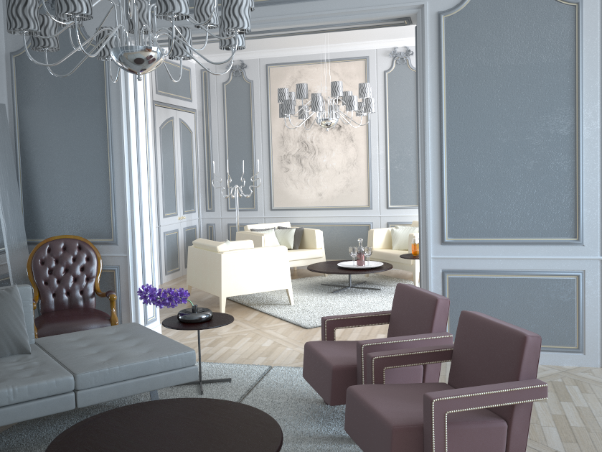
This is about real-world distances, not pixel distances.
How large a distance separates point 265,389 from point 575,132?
2.36 m

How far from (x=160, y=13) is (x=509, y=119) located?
2445mm

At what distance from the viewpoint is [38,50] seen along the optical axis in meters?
2.74

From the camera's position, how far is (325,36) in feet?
23.5

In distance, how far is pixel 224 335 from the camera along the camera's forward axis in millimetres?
4844

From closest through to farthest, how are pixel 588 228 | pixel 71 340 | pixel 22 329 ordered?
1. pixel 22 329
2. pixel 71 340
3. pixel 588 228

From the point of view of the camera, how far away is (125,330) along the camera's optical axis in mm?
3580

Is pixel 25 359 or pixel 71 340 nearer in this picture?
pixel 25 359

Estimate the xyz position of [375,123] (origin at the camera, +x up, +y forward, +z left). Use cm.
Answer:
(123, 768, -90)

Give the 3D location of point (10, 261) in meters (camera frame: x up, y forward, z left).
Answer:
(-0.26, 4.47, 2.07)

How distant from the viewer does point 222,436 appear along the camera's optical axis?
242 centimetres

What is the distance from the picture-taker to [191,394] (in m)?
3.54

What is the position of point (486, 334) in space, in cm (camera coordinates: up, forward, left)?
(-42, 250, -72)

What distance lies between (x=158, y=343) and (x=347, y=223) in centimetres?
481

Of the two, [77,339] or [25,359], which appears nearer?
[25,359]

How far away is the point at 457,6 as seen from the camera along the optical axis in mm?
3882

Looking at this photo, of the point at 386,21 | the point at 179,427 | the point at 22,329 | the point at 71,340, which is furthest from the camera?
the point at 386,21

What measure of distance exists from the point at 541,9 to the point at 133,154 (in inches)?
112

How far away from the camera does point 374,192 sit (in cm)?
776

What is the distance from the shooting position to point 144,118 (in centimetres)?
469

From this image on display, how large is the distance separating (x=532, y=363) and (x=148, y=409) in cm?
156

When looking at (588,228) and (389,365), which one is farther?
(588,228)

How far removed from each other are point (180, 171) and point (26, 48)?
17.6 ft
